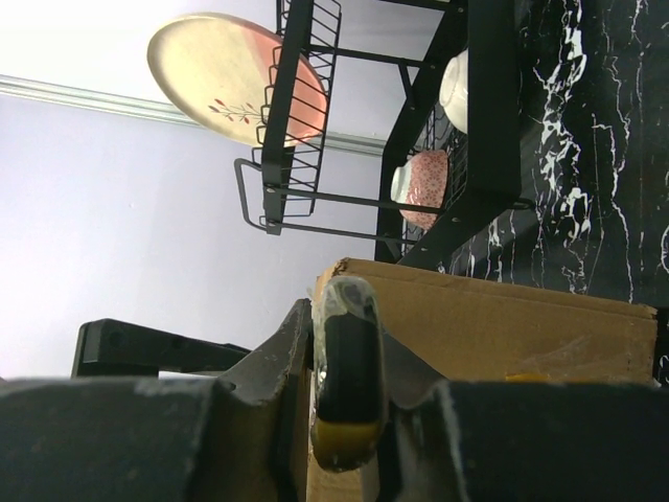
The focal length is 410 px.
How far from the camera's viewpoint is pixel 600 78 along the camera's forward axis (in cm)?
30.1

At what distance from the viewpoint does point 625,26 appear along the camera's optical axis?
282mm

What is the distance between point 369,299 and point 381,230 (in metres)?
0.691

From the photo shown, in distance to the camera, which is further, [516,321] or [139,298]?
[139,298]

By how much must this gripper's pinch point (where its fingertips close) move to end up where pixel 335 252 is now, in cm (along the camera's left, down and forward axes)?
(0.6, -2.6, 74.0)

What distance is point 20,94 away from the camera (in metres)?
0.880

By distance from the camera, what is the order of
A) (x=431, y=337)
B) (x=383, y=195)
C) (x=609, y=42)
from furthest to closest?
(x=383, y=195), (x=609, y=42), (x=431, y=337)

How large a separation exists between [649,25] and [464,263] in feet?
0.972

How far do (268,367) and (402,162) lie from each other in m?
0.765

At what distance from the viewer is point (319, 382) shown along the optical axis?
2.89 inches

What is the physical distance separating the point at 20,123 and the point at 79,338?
0.927 m

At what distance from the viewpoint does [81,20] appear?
0.664 m

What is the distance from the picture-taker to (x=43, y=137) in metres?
0.874

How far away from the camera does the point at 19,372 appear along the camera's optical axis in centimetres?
78.2

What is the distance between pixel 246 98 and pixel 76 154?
0.596 m

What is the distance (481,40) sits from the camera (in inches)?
15.71

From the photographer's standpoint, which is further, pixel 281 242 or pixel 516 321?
pixel 281 242

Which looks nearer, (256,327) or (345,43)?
(345,43)

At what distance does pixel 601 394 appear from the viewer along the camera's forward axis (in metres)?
0.033

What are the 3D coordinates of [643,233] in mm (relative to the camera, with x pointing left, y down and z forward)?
(-181, -13, 240)

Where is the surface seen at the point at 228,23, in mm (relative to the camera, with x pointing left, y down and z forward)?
(103, -218, 381)

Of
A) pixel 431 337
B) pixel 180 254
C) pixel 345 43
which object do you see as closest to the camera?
pixel 431 337

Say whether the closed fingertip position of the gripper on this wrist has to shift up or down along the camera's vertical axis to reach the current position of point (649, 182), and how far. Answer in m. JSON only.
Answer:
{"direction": "up", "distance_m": 0.063}

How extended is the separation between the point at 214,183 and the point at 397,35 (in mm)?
492

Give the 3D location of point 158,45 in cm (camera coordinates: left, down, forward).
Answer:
(19.1, -22.2, 42.9)

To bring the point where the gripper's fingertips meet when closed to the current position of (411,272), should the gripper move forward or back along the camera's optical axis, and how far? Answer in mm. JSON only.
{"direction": "forward", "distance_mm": 61}

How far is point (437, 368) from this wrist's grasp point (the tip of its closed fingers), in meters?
0.085
